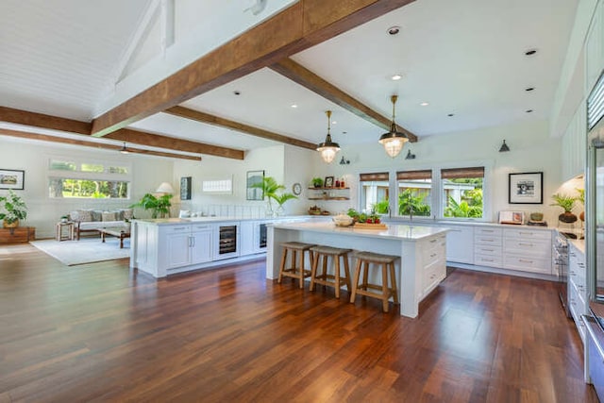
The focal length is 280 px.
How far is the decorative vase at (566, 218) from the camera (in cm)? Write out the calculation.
Endpoints: (558, 217), (577, 217)
True size ≈ 29.3 cm
Size in the image = 577 − 558 = 19 px
Depth = focal length × true size / size in the image = 280 × 29.3 / 19 = 431.8 cm
